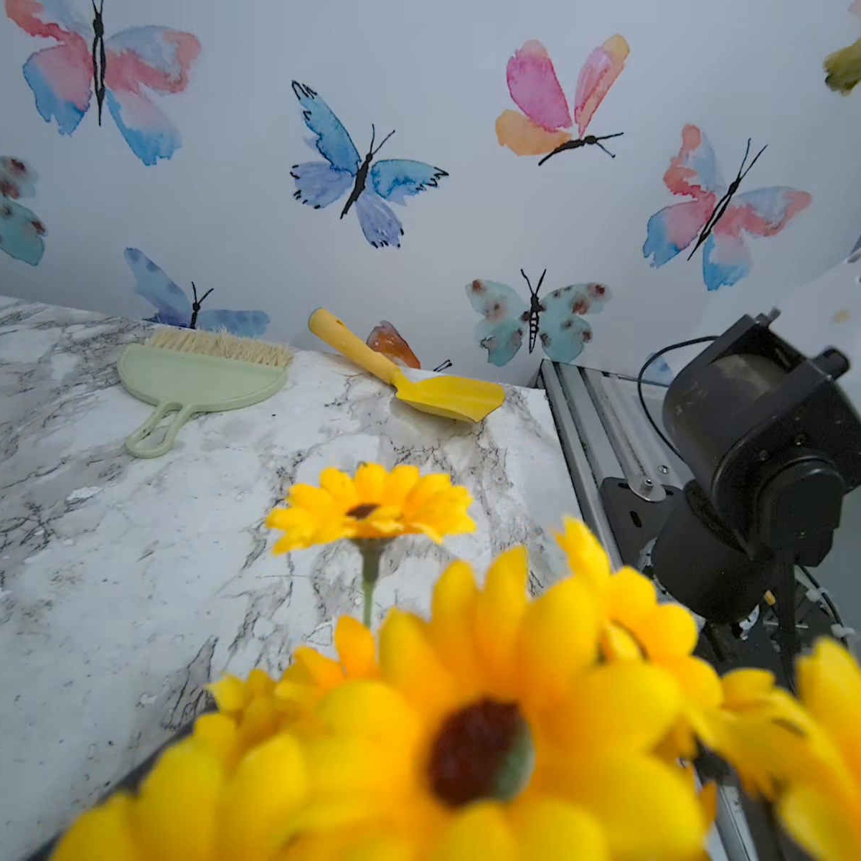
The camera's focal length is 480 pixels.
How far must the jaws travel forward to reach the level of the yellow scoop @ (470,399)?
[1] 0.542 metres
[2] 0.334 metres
[2] 0.334 metres
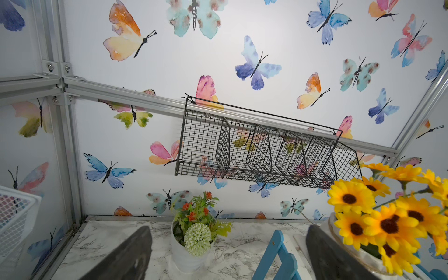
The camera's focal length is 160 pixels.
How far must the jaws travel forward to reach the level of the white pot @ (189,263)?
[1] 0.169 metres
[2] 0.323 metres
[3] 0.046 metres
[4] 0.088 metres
[1] 0.169 metres
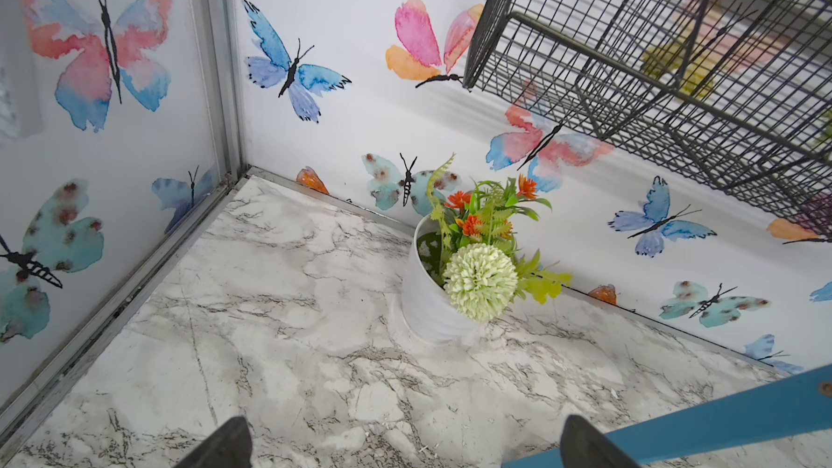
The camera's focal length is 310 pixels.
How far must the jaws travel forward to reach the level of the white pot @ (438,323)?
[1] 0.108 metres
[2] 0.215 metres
[2] 0.215 metres
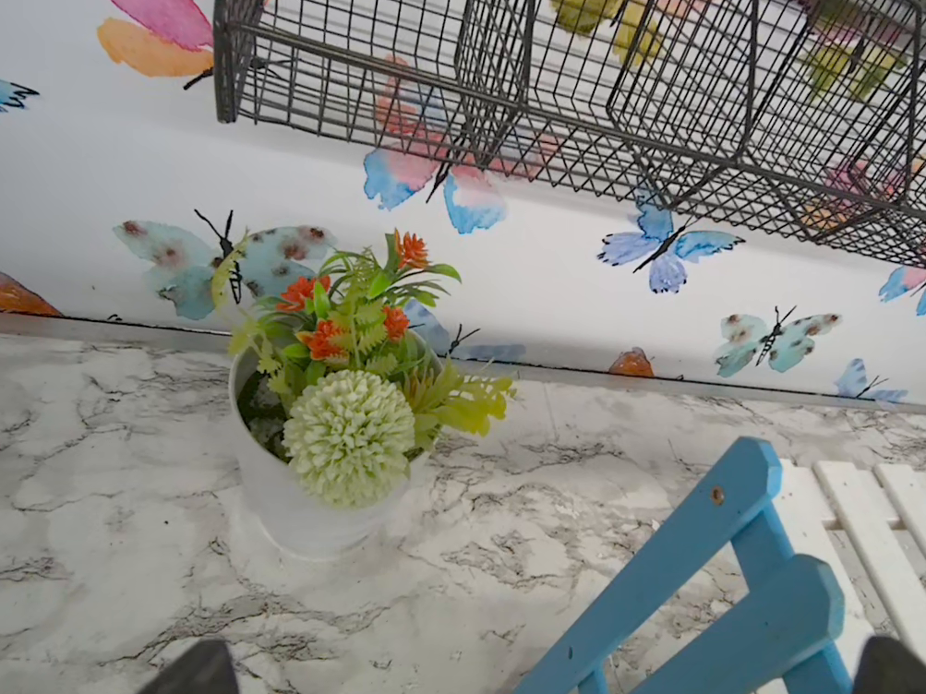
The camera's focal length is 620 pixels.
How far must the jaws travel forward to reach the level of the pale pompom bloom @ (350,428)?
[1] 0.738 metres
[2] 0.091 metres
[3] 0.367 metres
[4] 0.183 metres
[4] 0.183 metres
